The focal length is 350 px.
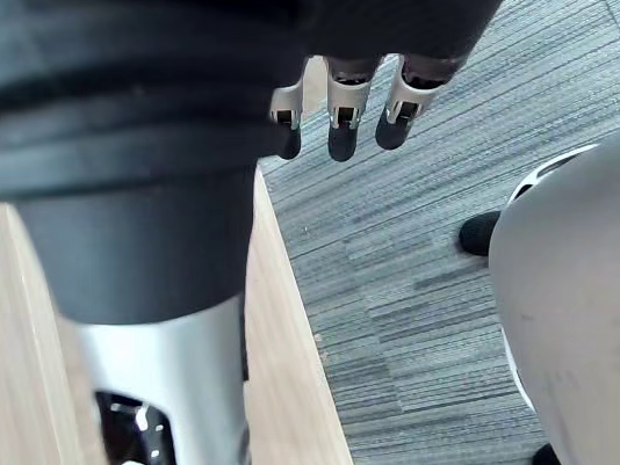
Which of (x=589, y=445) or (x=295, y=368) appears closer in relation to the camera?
(x=589, y=445)

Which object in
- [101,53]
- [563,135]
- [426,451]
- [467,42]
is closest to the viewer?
[101,53]

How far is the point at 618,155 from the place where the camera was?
146 mm

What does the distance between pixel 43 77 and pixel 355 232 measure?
1.967ft

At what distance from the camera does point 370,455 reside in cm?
60.2

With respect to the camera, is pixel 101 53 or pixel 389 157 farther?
pixel 389 157

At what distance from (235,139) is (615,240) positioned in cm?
14.5

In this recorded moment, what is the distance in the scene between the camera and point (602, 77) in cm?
49.5

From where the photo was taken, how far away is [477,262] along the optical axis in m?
0.548

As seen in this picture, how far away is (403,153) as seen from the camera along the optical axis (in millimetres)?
596

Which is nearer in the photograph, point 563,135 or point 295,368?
point 563,135

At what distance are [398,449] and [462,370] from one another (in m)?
0.174

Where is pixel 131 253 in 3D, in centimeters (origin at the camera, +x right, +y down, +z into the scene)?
(-2.3, 0.3, 4.3)

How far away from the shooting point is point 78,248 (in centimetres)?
4.4

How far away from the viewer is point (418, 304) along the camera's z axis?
0.580 m

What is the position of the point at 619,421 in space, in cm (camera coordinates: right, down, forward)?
(10.9, 6.7, 12.7)

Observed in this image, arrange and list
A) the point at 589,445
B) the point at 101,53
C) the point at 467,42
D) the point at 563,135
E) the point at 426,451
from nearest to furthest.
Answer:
1. the point at 101,53
2. the point at 467,42
3. the point at 589,445
4. the point at 563,135
5. the point at 426,451

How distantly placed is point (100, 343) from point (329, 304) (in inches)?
23.95

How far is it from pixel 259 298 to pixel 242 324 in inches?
22.62

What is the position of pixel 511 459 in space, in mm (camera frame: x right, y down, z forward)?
(293, 333, 522)

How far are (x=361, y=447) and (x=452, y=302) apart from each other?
0.299 m

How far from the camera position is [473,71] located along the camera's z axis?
55.6cm

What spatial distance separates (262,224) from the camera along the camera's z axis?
0.662 metres
